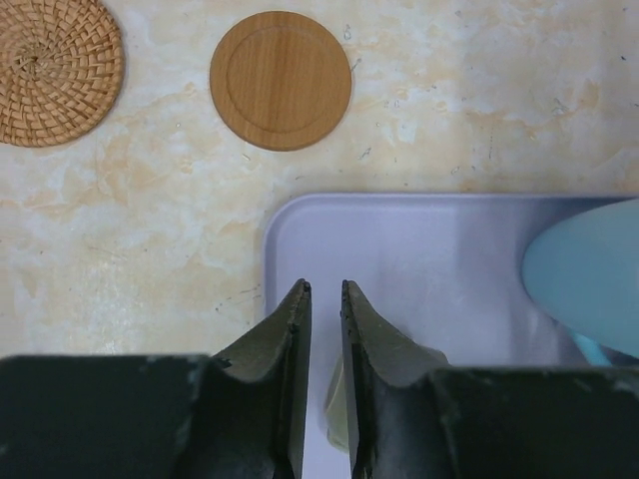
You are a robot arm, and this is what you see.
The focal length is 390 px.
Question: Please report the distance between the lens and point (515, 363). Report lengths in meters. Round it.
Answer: Maybe 0.26 meters.

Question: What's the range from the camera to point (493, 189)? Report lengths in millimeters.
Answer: Somewhere near 262 millimeters.

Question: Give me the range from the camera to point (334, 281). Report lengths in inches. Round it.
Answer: 10 inches, roughly.

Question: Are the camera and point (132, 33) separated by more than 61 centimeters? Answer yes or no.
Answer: No.

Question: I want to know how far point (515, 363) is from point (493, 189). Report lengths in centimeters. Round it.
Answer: Straight line: 12 centimeters.

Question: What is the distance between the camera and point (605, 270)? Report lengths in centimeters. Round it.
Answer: Roughly 18 centimeters from the viewpoint.

